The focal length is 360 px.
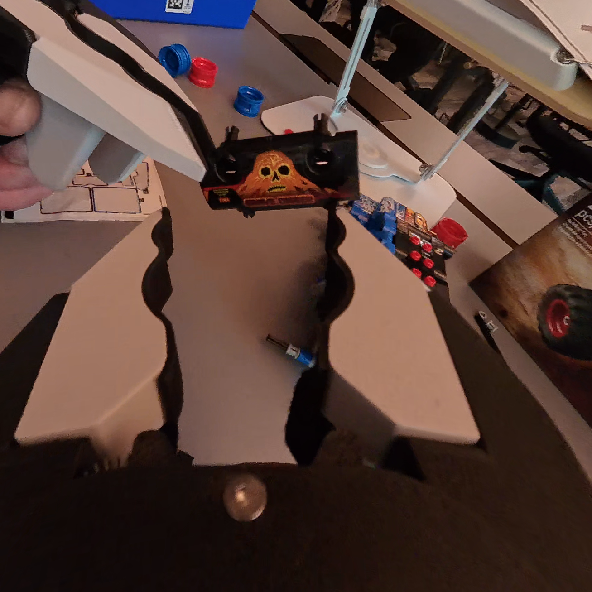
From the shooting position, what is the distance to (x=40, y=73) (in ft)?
0.321

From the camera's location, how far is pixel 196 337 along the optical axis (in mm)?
223

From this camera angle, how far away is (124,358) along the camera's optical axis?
0.072 meters

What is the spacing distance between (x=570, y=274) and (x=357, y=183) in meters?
0.265

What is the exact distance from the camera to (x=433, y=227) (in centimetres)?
39.3

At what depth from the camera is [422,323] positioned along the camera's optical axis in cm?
8.8

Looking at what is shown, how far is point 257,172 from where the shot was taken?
0.122 meters

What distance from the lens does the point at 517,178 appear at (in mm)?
2327

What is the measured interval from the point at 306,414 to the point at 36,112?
0.197 m

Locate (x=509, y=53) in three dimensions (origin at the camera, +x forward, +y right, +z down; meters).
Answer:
(0.272, 0.158, -0.183)

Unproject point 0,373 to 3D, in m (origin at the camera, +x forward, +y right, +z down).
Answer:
(0.066, -0.057, 0.015)

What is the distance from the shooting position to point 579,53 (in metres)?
0.252

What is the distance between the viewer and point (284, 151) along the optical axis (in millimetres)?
118

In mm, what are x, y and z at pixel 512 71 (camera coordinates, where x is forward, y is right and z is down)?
(279, 163, -172)

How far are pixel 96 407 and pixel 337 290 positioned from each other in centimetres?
6.7

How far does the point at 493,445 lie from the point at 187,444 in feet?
0.522
